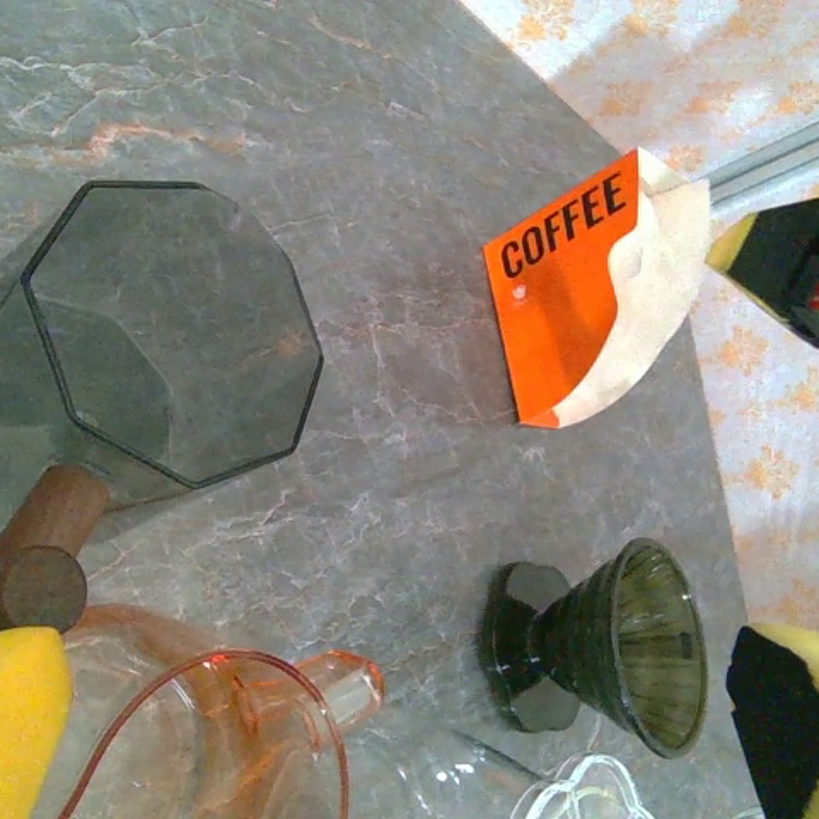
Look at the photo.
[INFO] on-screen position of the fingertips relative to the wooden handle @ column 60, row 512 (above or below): Below.
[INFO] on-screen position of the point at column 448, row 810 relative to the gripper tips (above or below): Below.
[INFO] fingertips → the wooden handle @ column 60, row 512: 10 centimeters.
